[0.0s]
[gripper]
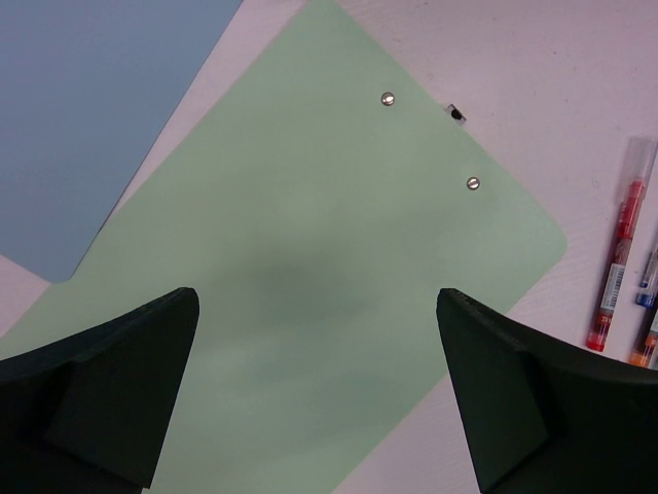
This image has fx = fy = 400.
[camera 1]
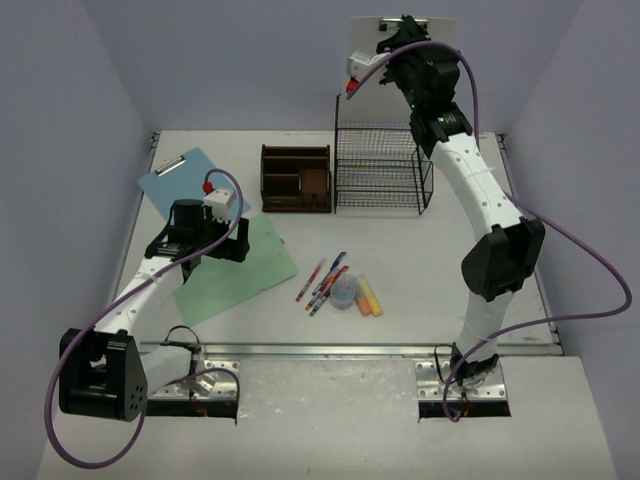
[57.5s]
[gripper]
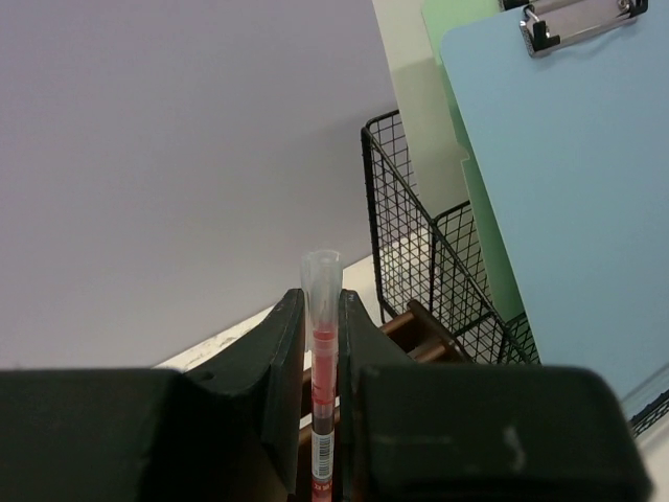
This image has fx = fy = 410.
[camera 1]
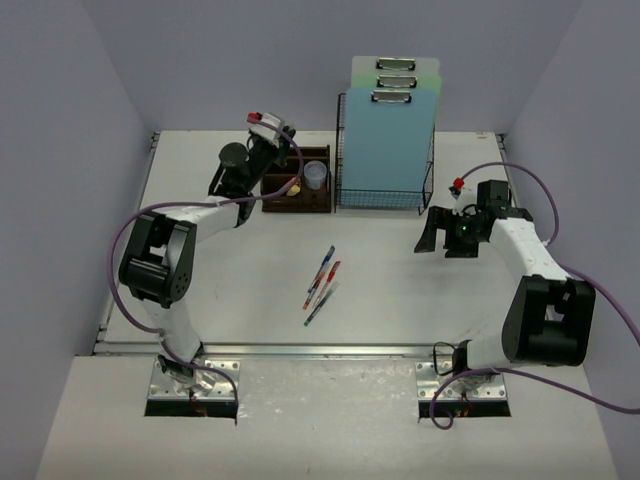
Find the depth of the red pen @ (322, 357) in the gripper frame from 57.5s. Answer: 14.2 cm.
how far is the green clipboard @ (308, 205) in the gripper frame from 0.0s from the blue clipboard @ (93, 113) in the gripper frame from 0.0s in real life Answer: 13.9 cm.
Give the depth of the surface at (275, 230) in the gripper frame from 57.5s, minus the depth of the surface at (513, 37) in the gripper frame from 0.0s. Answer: 19.4 cm.
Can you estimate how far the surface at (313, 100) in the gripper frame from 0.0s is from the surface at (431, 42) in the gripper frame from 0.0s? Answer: 8.2 cm.
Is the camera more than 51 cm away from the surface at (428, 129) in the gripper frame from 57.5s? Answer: Nope.
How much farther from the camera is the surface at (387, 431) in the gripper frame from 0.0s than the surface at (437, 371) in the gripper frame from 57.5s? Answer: 22.7 cm.
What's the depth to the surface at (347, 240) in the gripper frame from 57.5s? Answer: 50.2 cm.
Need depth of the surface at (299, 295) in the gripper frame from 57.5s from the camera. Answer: 13.8 cm.
